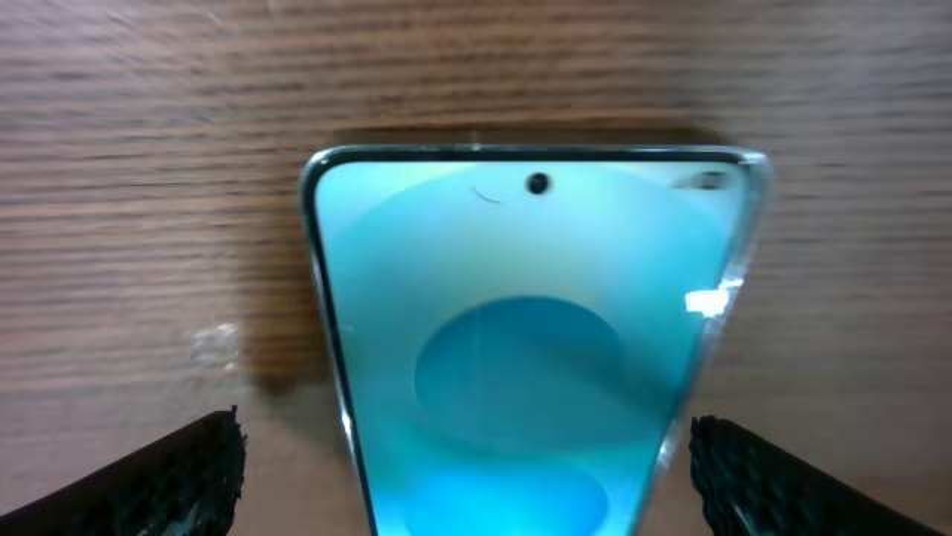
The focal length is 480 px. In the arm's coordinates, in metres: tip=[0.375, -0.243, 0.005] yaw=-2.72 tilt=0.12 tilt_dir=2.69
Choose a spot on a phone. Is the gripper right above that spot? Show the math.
Phone: pixel (530, 267)
Where the gripper would land: (470, 420)
Error right in the image ~ 0.010 m
Error up in the image ~ 0.036 m
Image right, in the arm's axes = (cos(yaw), sin(yaw)) = (cos(-2.72), sin(-2.72)) = (-0.912, -0.409)
Image up, in the arm's axes = (-sin(yaw), cos(yaw)) = (0.409, -0.912)
Move = error right * image right + error up * image up = 0.010 * (-0.912, -0.409) + 0.036 * (0.409, -0.912) = (0.006, -0.037) m
Target = tip + move = (0.375, -0.243) + (0.006, -0.037) = (0.381, -0.280) m
Distance to move = sqrt(0.006**2 + (-0.037)**2) = 0.037 m
Lined up (within 0.02 m)? 0.037 >= 0.02, so no
